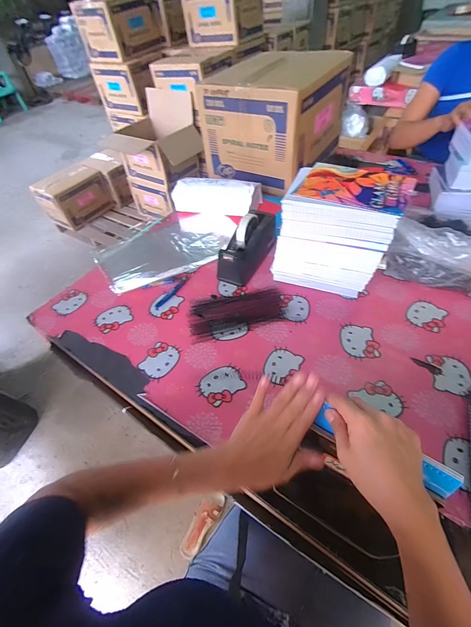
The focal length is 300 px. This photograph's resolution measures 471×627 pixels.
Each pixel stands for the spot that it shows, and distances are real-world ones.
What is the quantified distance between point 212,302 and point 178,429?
305 millimetres

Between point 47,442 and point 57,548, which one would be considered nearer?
point 57,548

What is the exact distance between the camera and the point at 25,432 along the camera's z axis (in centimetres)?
145.7

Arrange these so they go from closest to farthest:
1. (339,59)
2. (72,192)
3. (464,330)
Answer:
(464,330)
(339,59)
(72,192)

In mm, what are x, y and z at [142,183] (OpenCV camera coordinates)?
(-729, -1017, 2356)

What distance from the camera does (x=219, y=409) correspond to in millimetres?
554

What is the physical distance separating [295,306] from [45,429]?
58.22 inches

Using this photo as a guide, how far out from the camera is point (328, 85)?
0.938 meters

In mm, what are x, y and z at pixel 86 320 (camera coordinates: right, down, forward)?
(-354, 17, 718)

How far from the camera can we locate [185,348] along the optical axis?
64.4cm

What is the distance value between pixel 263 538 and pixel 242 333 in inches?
15.07

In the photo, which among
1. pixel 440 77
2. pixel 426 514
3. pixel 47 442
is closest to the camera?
pixel 426 514

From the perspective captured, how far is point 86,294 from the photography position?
78.4 centimetres

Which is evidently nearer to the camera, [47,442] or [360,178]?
[360,178]

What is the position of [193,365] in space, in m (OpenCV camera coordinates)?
(-0.085, 0.105, 0.617)

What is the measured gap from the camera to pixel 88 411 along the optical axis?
151.2cm

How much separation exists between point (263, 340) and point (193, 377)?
16.5 centimetres

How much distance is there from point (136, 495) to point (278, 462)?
18.7cm

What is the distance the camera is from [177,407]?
557 mm

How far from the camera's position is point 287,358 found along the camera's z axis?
61.2 centimetres

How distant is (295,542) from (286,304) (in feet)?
1.454

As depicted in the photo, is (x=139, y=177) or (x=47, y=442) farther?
(x=139, y=177)

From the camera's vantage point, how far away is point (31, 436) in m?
1.485
